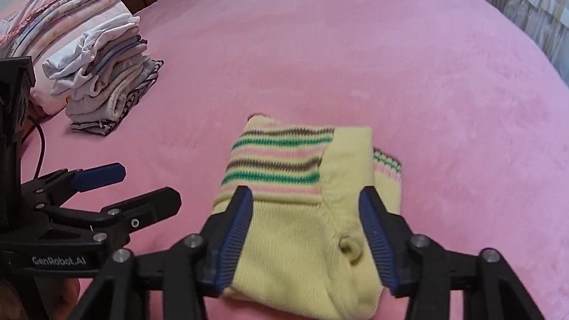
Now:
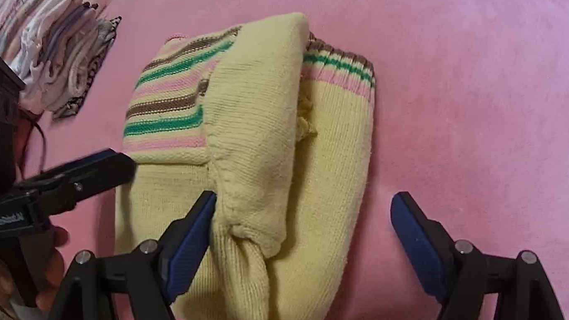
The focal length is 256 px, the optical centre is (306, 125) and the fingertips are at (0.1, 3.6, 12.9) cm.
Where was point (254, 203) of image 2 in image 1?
[357, 225]
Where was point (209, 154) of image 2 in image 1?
[325, 199]
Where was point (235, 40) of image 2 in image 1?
[333, 137]
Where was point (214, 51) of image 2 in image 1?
[318, 141]
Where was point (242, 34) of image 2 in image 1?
[337, 134]
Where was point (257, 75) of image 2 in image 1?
[354, 161]
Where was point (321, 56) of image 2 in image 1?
[376, 155]
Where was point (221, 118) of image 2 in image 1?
[334, 180]
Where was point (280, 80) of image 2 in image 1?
[367, 166]
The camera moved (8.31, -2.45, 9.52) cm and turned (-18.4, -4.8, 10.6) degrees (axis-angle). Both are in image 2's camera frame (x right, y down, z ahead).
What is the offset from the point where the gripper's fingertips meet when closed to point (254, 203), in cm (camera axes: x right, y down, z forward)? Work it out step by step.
Match in image 1: (357, 225)
Lens distortion: small
Corrected for the turn = (357, 225) rotated by (18.4, 4.8, -10.6) degrees = (385, 127)
Parallax in x = 385 - 254 = 131 px
Pixels from centre = 385 - 306 = 79 px
Depth = (focal length * move right - pixels from centre * move ahead) / parallax = (256 * 8.31 - 79 * 9.52) / 131 = (2127.36 - 752.08) / 131 = 1375.28 / 131 = 10.5 cm
Right of the camera ~ -2.2 cm
Down from the camera ~ 3.4 cm
Offset = (right, down, depth) - fingertips = (-2.2, 3.4, 10.5) - (0.1, 3.6, 12.9) = (-2.3, -0.2, -2.4) cm
Would closing now pinch that exact spot? maybe
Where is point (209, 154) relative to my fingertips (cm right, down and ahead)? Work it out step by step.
Match in image 1: (325, 199)
Lens distortion: small
Corrected for the turn = (325, 199) rotated by (18.4, 4.8, -10.6) degrees = (351, 109)
Parallax in x = 351 - 209 = 142 px
Pixels from centre = 351 - 306 = 45 px
Depth = (focal length * move right - pixels from centre * move ahead) / parallax = (256 * 8.31 - 45 * 9.52) / 142 = (2127.36 - 428.4) / 142 = 1698.96 / 142 = 12.0 cm
Right of the camera ~ -4.8 cm
Down from the camera ~ 1.5 cm
Offset = (right, down, depth) - fingertips = (-4.8, 1.5, 12.0) - (0.1, 3.6, 12.9) = (-4.9, -2.1, -0.9) cm
Would closing now pinch that exact spot? no
